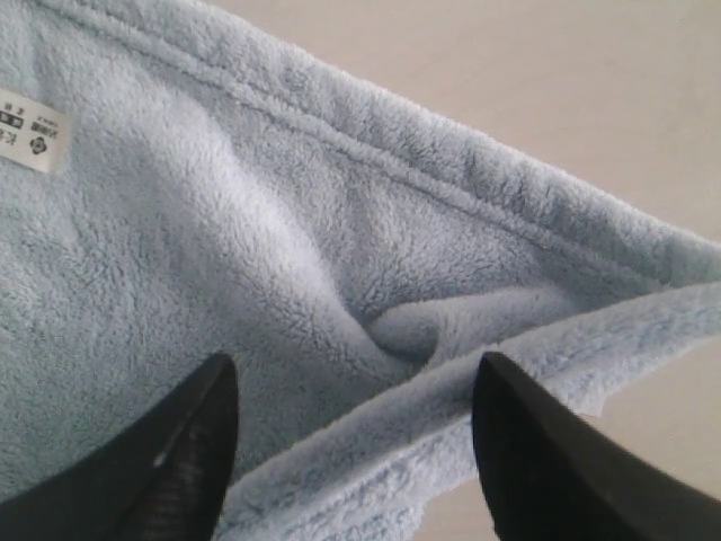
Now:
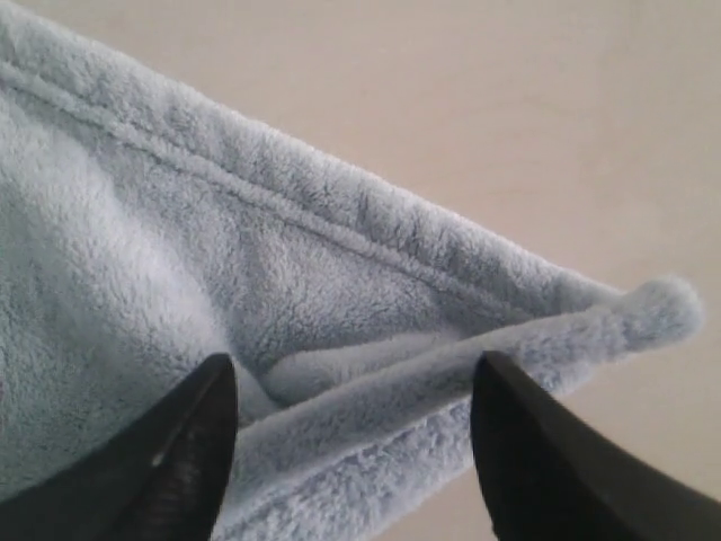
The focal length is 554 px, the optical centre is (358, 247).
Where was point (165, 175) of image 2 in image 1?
[279, 134]
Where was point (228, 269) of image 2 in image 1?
[336, 225]
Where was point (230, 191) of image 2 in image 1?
[339, 149]
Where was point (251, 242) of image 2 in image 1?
[359, 199]
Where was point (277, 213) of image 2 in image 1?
[385, 170]
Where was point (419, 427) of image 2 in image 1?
hidden
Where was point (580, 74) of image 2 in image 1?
[693, 30]
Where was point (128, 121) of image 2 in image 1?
[246, 82]
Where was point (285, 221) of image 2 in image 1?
[392, 178]
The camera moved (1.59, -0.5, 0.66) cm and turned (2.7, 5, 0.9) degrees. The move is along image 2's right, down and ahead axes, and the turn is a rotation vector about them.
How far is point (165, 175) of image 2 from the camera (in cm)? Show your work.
Match in image 1: (279, 134)
Lens distortion: small
Corrected for the turn = (279, 134) rotated by (-2.7, -5, -0.9) degrees = (228, 161)
Disparity in x = 228 - 165 = 63 px
Pixels from centre = 228 - 358 = -130 px
Depth = (focal length * move right - pixels from centre * move ahead) / disparity = (554 * 1.59 - (-130) * 0.66) / 63 = (880.86 - (-85.8)) / 63 = 966.66 / 63 = 15.3 cm
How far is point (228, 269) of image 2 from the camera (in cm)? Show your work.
Match in image 1: (336, 225)
Lens distortion: small
Corrected for the turn = (336, 225) rotated by (-2.7, -5, -0.9) degrees = (287, 252)
Disparity in x = 287 - 228 = 59 px
Pixels from centre = 287 - 358 = -71 px
Depth = (focal length * move right - pixels from centre * move ahead) / disparity = (554 * 1.59 - (-71) * 0.66) / 59 = (880.86 - (-46.86)) / 59 = 927.72 / 59 = 15.7 cm
